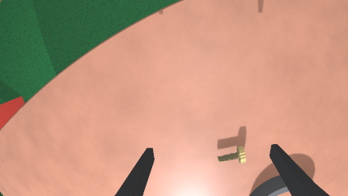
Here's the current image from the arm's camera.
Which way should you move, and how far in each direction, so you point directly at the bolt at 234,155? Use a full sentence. Aiming the tool tip at the bolt at 234,155 without moving forward requires 3.0 cm to the right and 4.1 cm down.
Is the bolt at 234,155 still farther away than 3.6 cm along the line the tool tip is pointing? yes
